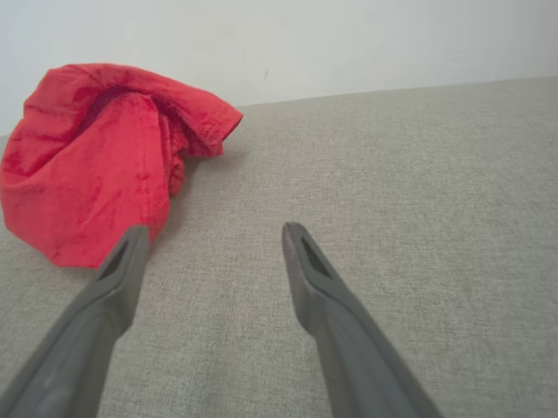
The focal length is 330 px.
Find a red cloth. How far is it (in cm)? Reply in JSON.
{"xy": [113, 125], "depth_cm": 24.7}
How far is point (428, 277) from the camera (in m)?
0.178
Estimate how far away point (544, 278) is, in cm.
16.4
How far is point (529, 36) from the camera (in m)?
0.453
